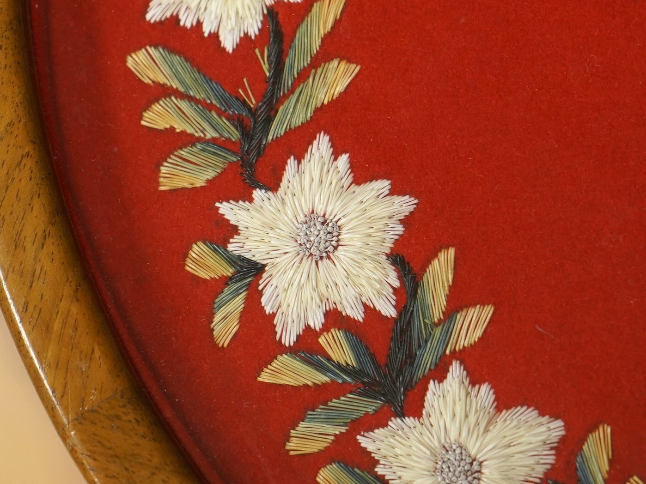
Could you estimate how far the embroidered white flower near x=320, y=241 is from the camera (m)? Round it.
0.29m
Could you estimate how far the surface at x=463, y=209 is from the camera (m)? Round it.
0.29m
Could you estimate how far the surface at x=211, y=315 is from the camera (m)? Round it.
0.30m
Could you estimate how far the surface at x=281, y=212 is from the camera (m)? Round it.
0.30m
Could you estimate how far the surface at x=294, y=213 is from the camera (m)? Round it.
0.30m
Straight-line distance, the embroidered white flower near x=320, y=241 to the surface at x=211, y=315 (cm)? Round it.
3cm
